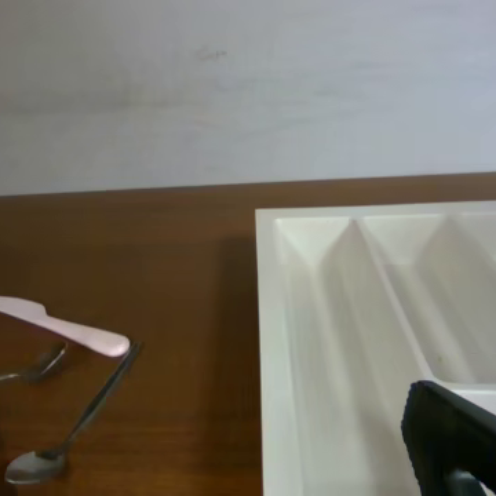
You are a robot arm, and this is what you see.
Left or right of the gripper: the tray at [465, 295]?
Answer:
right
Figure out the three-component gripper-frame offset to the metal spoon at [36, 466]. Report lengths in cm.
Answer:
left by 9.5, then down by 16.3, then forward by 11.2
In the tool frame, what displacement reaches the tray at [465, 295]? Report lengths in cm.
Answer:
right by 21.5, then down by 11.7, then forward by 23.2
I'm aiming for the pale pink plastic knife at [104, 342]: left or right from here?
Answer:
left
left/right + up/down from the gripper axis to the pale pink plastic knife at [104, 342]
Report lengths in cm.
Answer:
left by 7.4, then down by 15.4
